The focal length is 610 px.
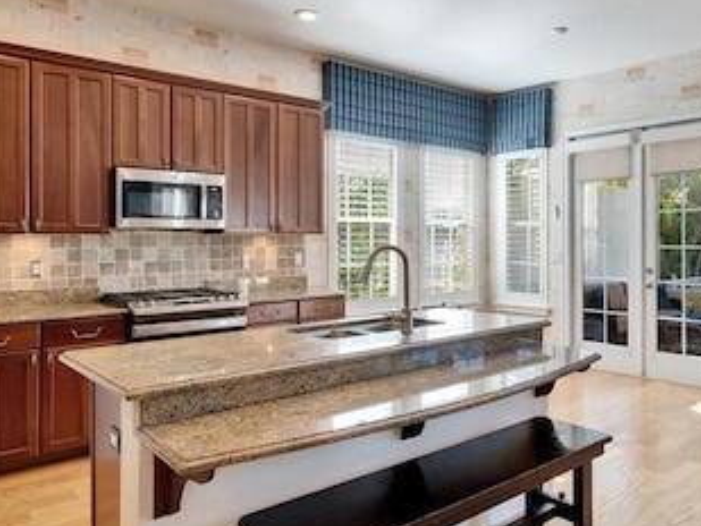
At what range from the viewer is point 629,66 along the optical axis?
5217 mm

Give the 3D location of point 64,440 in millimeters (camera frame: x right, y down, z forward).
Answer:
(-1572, 993, 3720)

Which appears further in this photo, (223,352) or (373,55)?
(373,55)

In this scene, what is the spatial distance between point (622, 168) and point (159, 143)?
391 cm

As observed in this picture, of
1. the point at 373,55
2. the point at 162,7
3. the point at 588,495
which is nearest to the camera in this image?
the point at 588,495

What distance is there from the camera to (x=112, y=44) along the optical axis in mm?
4323

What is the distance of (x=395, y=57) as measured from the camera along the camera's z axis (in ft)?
17.2

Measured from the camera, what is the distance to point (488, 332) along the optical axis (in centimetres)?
264

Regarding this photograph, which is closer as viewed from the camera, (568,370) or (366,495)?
(366,495)

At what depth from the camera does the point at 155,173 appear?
13.7ft

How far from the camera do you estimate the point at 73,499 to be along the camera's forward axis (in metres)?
3.24

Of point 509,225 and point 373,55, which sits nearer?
point 373,55

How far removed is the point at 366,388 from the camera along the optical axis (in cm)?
215

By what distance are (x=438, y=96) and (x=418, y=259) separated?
1.64 m

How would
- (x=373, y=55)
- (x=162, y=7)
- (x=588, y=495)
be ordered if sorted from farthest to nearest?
(x=373, y=55)
(x=162, y=7)
(x=588, y=495)

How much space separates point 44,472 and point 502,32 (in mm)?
4087

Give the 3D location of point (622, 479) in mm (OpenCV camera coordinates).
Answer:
(1454, 1146, 3140)

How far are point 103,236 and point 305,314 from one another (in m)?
1.48

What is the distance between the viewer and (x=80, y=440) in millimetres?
3782

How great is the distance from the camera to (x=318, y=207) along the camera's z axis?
198 inches

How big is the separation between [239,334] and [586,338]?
4.22 meters

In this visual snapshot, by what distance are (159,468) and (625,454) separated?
9.13 feet

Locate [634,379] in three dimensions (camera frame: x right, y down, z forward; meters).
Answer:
(2.54, 1.04, 5.24)
